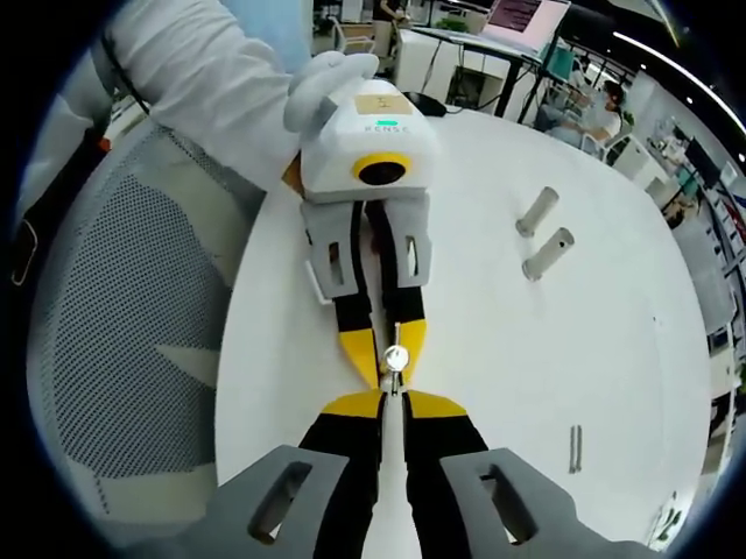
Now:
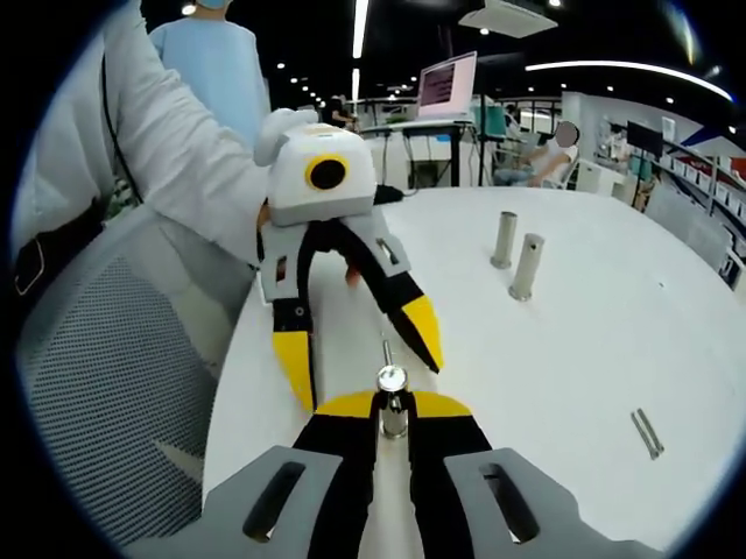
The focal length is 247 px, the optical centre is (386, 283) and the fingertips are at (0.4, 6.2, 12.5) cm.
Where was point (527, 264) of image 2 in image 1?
[549, 253]
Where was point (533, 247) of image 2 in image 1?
[561, 244]
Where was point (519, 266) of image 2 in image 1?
[541, 249]
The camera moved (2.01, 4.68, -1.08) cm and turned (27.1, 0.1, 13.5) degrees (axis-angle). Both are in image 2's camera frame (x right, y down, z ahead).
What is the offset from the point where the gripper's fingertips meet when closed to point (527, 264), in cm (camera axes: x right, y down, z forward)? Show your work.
Match in image 1: (549, 253)
Lens distortion: too large to triangulate
Depth ≈ 20.2 cm
Right of the camera ≈ 13.1 cm
Down from the camera ≈ -1.7 cm
From the fingertips = (right, down, depth) - fingertips = (13.1, -1.7, 20.2) - (0.4, 6.2, 12.5) = (12.7, -7.9, 7.7) cm
Would closing now pinch that exact spot? no
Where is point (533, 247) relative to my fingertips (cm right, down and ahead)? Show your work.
Match in image 1: (561, 244)
Lens distortion: too large to triangulate
Depth ≈ 19.2 cm
Right of the camera ≈ 13.2 cm
Down from the camera ≈ -3.2 cm
From the fingertips = (right, down, depth) - fingertips = (13.2, -3.2, 19.2) - (0.4, 6.2, 12.5) = (12.8, -9.4, 6.7) cm
Would closing now pinch that exact spot? no
